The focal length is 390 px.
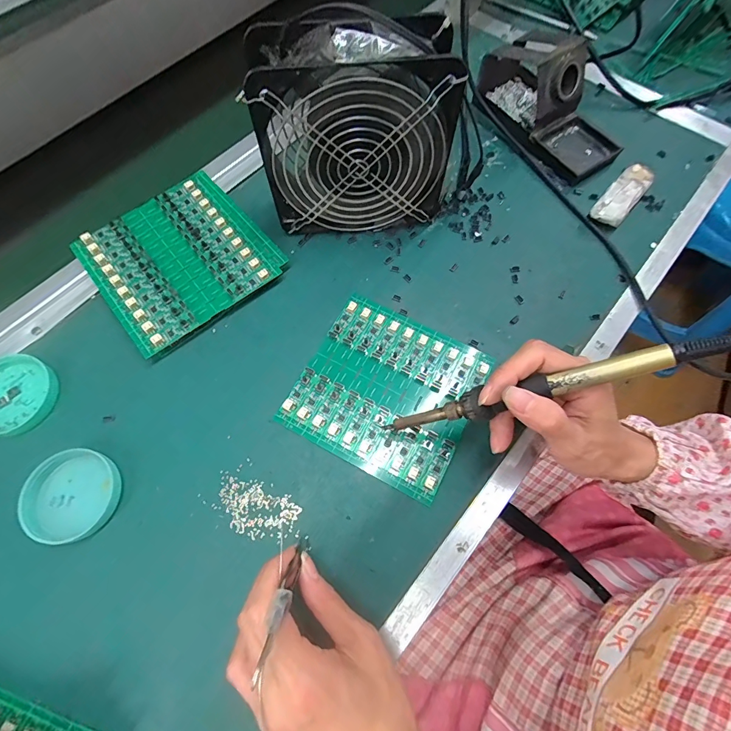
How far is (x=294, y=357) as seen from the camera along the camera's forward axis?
33.5cm

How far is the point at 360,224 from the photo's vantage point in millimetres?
375

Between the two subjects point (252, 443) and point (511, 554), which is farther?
point (511, 554)

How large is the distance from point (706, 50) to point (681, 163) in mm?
207

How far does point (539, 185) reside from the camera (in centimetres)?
40.2

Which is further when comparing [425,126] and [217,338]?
[217,338]

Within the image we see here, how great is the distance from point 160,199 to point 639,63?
0.573 meters

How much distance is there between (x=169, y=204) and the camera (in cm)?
36.6

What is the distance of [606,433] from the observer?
24.3cm

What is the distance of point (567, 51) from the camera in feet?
1.215

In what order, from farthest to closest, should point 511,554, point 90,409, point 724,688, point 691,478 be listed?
point 511,554 > point 90,409 > point 691,478 > point 724,688

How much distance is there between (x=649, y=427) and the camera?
0.294 m

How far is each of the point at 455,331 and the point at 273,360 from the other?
6.37 inches

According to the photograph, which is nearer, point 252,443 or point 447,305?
point 252,443

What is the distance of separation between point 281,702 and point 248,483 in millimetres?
137

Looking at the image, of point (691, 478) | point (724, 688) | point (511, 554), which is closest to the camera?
point (724, 688)

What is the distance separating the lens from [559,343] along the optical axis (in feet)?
1.122

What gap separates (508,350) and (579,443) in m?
0.120

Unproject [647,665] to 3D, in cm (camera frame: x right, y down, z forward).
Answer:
(16.4, 17.4, 22.5)

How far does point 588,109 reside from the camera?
1.481 feet

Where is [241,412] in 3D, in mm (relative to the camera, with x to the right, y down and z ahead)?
(-102, 38, 317)

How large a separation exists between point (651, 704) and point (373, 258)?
358mm

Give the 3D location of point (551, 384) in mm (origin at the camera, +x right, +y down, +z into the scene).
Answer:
(111, 11, 231)
